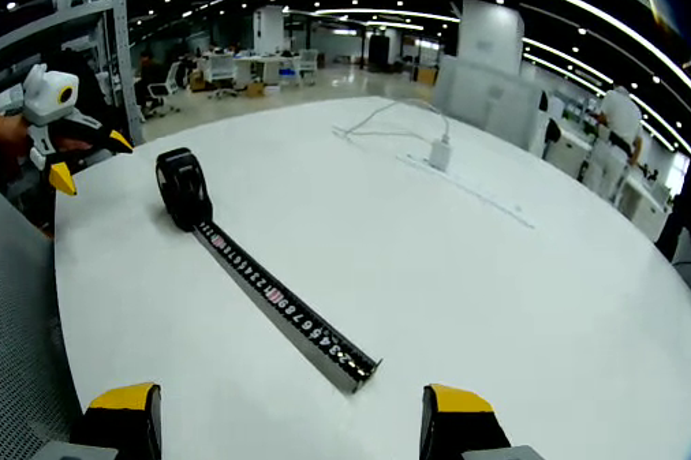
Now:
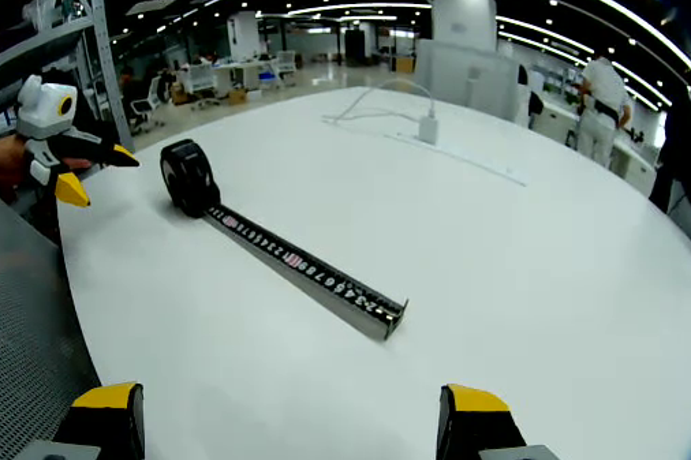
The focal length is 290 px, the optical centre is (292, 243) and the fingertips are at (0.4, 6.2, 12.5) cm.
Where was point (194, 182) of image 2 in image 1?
[186, 195]
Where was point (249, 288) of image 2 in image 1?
[226, 318]
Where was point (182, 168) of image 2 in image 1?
[175, 180]
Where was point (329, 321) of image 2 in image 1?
[303, 365]
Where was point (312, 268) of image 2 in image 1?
[291, 307]
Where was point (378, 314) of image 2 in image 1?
[350, 368]
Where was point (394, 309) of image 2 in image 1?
[367, 364]
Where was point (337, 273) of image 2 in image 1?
[316, 317]
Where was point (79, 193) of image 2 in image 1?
[68, 184]
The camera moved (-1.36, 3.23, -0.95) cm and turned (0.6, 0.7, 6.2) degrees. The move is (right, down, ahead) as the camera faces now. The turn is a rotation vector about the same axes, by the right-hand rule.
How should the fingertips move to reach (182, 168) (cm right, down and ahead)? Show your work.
Same point in image 1: (175, 180)
Lens distortion: too large to triangulate
Depth ~ 30.4 cm
Right of the camera ~ -12.4 cm
Down from the camera ~ -8.5 cm
Offset = (right, down, depth) - fingertips = (-12.4, -8.5, 30.4) - (0.4, 6.2, 12.5) = (-12.8, -14.7, 17.9) cm
Between the fingers? no
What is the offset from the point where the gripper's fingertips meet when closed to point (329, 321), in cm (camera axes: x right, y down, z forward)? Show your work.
Same point in image 1: (303, 365)
Lens distortion: too large to triangulate
Depth ~ 20.3 cm
Right of the camera ~ 2.7 cm
Down from the camera ~ 5.6 cm
Offset = (right, down, depth) - fingertips = (2.7, 5.6, 20.3) - (0.4, 6.2, 12.5) = (2.3, -0.6, 7.8) cm
Between the fingers? no
